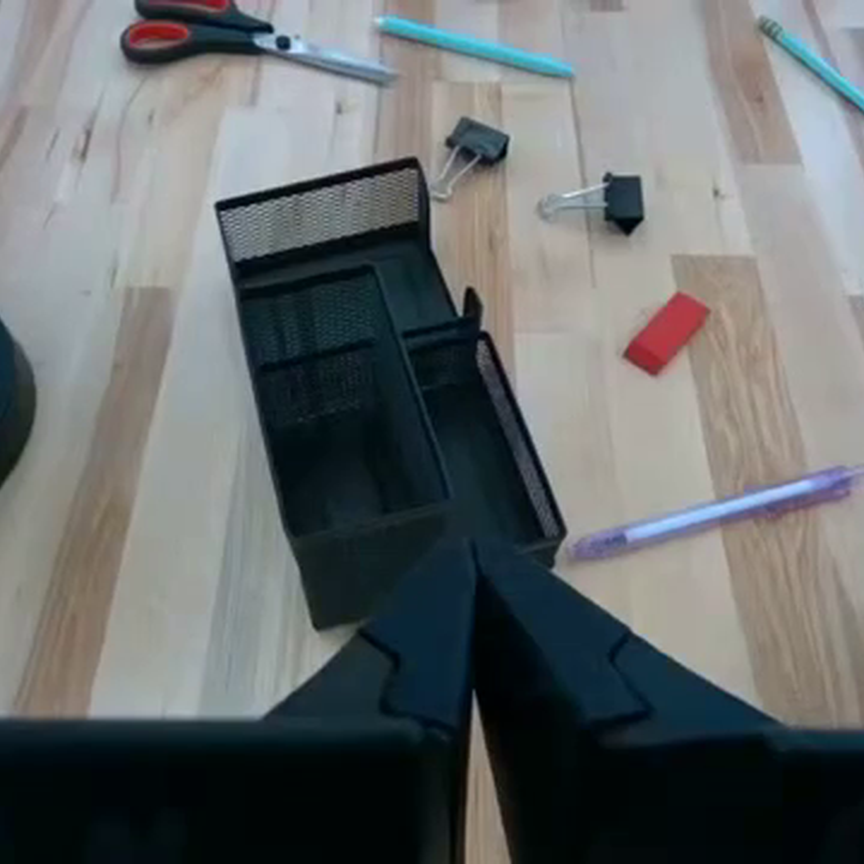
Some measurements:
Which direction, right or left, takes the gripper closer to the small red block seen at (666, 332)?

right

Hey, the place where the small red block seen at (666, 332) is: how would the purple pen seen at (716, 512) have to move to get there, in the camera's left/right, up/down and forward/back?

6 millimeters left; 86 millimeters up; 49 millimeters forward

